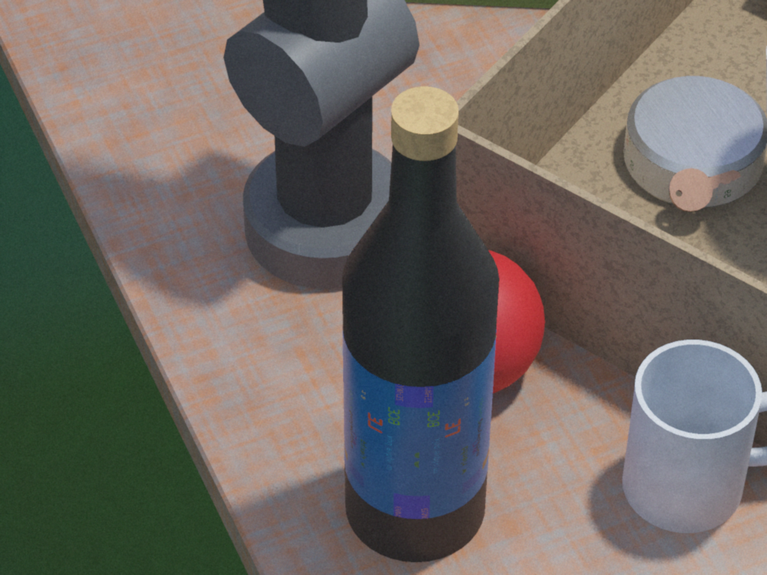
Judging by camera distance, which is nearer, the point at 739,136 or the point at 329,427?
the point at 329,427

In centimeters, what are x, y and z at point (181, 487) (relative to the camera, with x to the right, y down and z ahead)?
(-19.4, 19.2, 229.6)

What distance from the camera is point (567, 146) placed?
4.801ft

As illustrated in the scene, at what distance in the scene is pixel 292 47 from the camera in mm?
1261

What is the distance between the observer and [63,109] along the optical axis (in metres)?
1.487

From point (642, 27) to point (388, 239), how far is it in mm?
440

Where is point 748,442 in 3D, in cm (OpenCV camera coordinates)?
(19.0, 8.0, 124.1)

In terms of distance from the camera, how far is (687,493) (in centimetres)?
125.2

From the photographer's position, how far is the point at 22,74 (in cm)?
150.7

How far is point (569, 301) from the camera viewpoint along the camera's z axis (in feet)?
4.404

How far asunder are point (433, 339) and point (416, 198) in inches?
3.03

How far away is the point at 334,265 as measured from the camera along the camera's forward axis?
1.371 metres

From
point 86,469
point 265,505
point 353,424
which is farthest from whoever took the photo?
point 86,469

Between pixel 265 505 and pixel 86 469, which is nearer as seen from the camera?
pixel 265 505

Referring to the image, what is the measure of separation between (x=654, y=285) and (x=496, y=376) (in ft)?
0.324

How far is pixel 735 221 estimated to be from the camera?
4.670 ft

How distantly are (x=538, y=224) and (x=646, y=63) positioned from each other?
0.781ft
